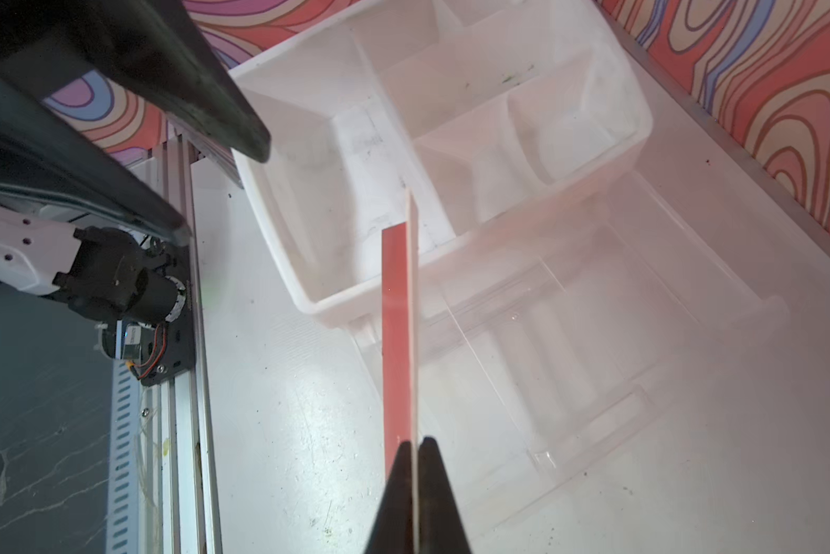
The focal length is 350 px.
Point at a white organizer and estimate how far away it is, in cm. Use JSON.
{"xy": [489, 132], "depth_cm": 23.5}
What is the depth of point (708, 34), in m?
0.451
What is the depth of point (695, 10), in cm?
45.5
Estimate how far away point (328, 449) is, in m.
0.391
